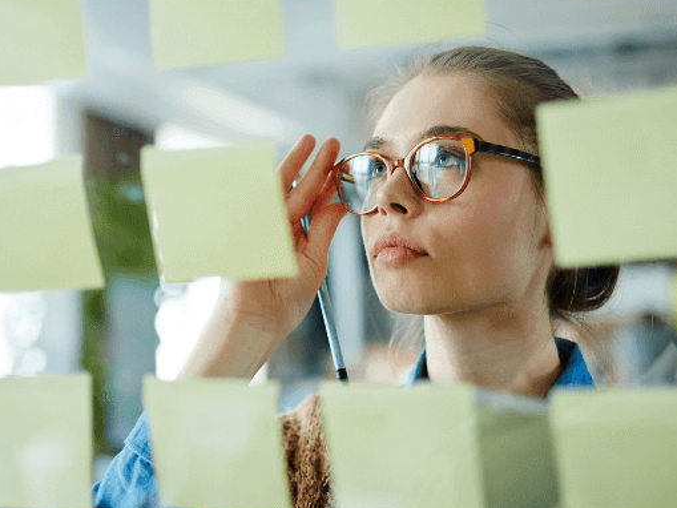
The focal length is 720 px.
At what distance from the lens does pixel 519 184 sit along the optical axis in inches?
24.7

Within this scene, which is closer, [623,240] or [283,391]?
[623,240]

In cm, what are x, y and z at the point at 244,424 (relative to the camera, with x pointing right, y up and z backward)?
(-6, -10, -42)

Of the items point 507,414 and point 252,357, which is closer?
point 507,414

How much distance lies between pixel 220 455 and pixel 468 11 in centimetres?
29

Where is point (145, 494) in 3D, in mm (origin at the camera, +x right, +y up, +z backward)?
(-162, -201, -593)

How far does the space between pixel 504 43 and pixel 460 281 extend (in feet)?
0.68

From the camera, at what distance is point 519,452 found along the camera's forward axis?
0.40 metres

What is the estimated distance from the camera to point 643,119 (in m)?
0.35

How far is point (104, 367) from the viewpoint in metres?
0.53

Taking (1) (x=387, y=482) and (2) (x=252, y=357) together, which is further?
(2) (x=252, y=357)

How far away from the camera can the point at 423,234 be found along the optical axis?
618 millimetres

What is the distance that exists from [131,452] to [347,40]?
0.38 metres

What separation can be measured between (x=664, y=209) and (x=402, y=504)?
0.70 ft

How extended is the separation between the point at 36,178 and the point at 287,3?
0.65 ft

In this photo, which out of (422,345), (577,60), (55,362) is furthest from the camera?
(422,345)

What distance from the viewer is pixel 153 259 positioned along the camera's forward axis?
1.66ft

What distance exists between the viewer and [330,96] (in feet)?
2.38

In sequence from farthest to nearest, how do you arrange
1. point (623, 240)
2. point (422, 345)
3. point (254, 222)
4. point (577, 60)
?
1. point (422, 345)
2. point (577, 60)
3. point (254, 222)
4. point (623, 240)

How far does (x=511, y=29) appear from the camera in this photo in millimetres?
595

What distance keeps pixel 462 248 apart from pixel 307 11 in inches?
10.2

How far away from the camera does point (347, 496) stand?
422 millimetres

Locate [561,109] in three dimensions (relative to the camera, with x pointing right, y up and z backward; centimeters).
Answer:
(11, 7, -36)
